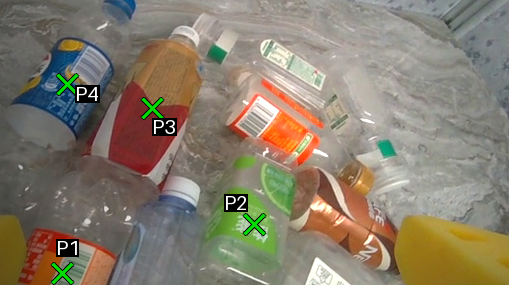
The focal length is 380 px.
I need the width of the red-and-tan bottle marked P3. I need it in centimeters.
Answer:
5.8 centimetres
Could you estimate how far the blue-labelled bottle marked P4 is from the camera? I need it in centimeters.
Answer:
29.1 centimetres
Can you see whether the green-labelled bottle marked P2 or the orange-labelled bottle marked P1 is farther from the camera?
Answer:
the green-labelled bottle
